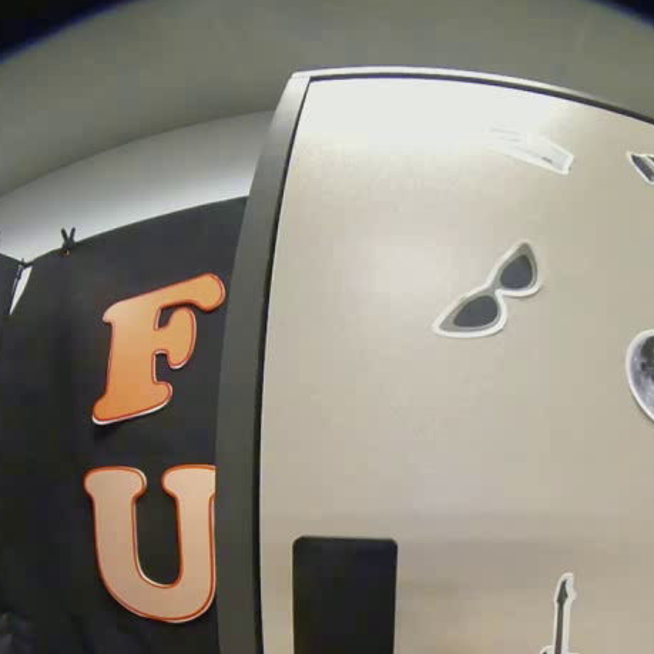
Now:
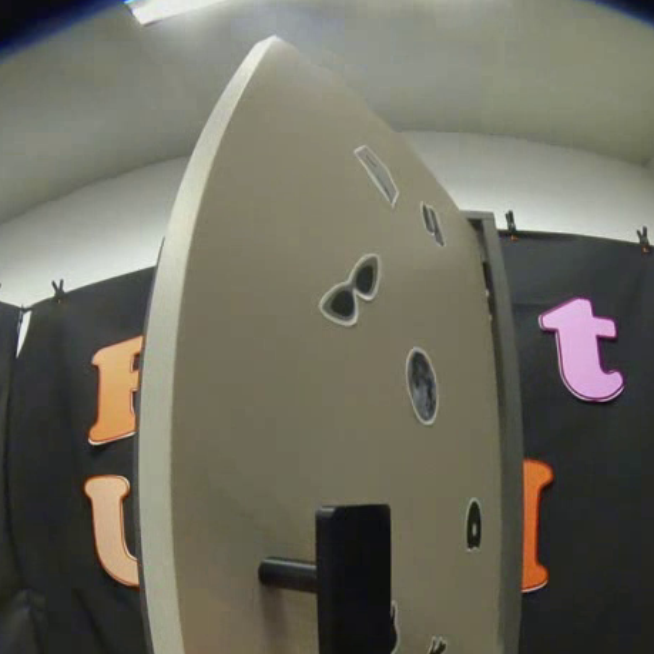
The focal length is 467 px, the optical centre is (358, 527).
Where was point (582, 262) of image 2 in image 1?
hidden
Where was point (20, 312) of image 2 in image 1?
[19, 267]
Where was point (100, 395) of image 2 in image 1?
[111, 360]
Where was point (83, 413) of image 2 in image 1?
[87, 384]
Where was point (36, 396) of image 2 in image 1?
[29, 364]
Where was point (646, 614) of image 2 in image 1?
out of view
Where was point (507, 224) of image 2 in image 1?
hidden
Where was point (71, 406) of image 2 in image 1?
[73, 376]
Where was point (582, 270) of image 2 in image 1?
hidden
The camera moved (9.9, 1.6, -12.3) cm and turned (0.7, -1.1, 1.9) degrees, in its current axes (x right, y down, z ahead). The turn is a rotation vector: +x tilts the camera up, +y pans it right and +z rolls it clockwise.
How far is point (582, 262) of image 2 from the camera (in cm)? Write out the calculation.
Same point in image 1: hidden, so can't triangulate
Depth by eye ≈ 78.9 cm
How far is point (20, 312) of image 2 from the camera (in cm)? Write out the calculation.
Same point in image 1: (19, 267)
Lens distortion: too large to triangulate
Depth by eye ≈ 95.7 cm
